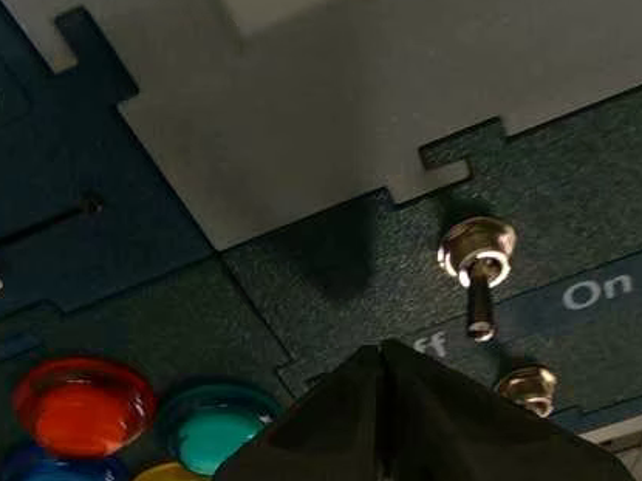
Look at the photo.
<question>From where this photo was taken, how far away is pixel (249,381)?</question>
<answer>Pixel (249,381) sits about 6.5 in away.</answer>
<question>If I'm looking through this camera, how far away is pixel (525,126)?</question>
<answer>Roughly 5.0 in from the viewpoint.</answer>
<question>is the camera less than 2 in away from pixel (333,402)</question>
<answer>No.</answer>
<question>Can you estimate how far pixel (249,381) is from pixel (234,373)?</question>
<answer>Somewhere around 0.2 in.</answer>
